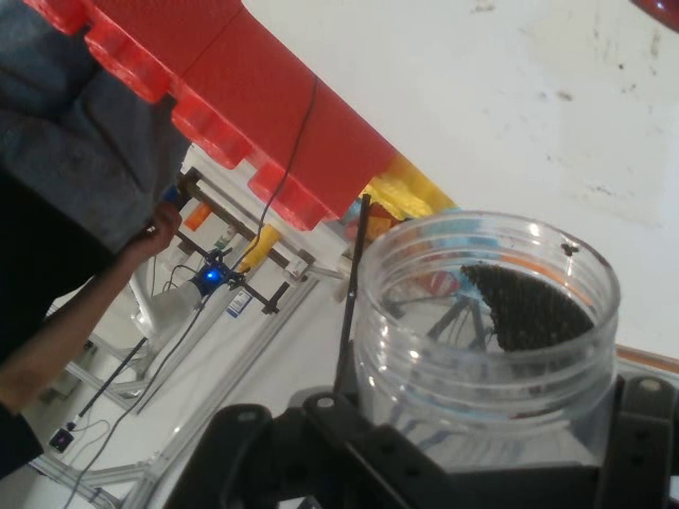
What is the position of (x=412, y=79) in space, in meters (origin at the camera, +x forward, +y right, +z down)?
(0.540, 0.058, -0.146)

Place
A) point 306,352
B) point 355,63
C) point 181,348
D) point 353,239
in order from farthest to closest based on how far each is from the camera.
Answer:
point 181,348 → point 306,352 → point 353,239 → point 355,63

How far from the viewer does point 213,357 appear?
10.888 ft

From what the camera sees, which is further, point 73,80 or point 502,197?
point 73,80

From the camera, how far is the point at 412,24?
0.470 metres

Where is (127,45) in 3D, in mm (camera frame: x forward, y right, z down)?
(871, -289, -280)

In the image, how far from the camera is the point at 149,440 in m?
3.426

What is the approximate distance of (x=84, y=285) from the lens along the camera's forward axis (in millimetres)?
1083

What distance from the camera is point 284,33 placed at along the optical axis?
2.091 ft

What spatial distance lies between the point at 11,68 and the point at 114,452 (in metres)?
3.287

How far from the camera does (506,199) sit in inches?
24.38

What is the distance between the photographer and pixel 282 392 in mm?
2401

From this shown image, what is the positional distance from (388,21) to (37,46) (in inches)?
28.16

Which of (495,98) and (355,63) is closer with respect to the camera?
(495,98)

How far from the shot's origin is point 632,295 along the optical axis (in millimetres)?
613

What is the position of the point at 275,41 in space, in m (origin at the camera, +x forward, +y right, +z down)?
(0.896, -0.094, -0.294)

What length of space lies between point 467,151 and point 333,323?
1808mm

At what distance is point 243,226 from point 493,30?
1818mm

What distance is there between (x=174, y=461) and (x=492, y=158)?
8.866 ft

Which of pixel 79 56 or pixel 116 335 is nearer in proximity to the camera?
pixel 79 56

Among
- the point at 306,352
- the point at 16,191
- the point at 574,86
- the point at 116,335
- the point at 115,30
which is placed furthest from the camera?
the point at 116,335

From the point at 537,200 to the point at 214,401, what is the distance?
8.124ft

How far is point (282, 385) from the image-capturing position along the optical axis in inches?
95.99
